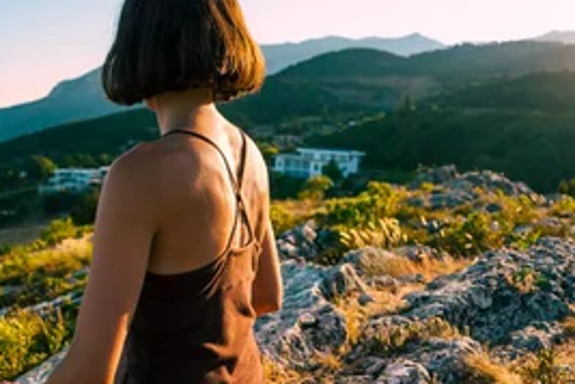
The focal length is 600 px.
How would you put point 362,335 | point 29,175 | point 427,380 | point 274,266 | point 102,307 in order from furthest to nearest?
1. point 29,175
2. point 362,335
3. point 427,380
4. point 274,266
5. point 102,307

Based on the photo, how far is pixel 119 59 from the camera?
7.35ft

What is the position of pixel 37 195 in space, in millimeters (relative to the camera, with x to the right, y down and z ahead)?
(-19431, 269, 44526)

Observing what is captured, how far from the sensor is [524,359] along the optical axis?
15.9ft

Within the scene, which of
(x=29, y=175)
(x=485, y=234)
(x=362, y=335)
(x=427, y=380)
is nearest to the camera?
(x=427, y=380)

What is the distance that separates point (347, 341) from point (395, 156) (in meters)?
73.7

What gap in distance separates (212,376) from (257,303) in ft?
3.01

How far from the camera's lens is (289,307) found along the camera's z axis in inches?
215

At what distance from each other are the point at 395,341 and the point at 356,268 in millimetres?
2155

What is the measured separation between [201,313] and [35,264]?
11.5 metres

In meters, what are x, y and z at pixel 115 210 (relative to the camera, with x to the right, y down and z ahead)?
(-0.61, 0.07, 2.04)

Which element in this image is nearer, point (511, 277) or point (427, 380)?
point (427, 380)

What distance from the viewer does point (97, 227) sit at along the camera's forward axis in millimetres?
2024

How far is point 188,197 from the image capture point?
2.13 m

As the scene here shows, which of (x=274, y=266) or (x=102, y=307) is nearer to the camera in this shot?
(x=102, y=307)

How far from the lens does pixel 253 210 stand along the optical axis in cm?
268

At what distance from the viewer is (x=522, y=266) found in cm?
622

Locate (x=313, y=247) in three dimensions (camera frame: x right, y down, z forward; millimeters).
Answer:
(345, 851, 9218)

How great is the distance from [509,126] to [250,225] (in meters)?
83.8

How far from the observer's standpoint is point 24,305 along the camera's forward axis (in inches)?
378

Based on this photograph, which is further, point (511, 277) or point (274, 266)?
point (511, 277)

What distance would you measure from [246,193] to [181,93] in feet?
1.71

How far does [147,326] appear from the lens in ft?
7.59
